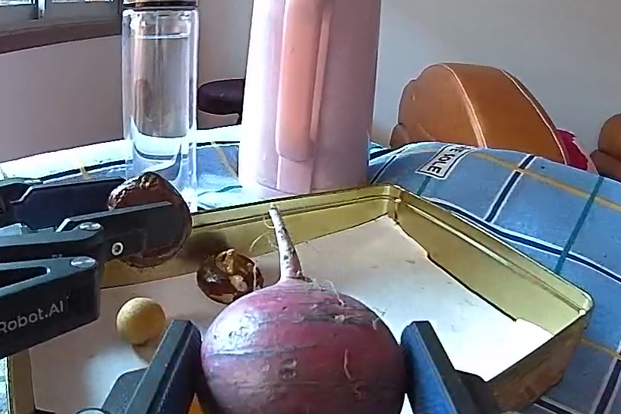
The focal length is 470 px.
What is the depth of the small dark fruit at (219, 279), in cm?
29.5
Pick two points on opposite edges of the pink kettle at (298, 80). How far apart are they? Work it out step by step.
Physical size ≈ 12.5 cm
Opposite edges: (246, 76), (374, 88)
Size in the image = √((374 − 246)² + (88 − 76)²) = 129 px
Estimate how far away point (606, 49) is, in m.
2.102
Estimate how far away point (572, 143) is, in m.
1.779
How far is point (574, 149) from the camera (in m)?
1.759
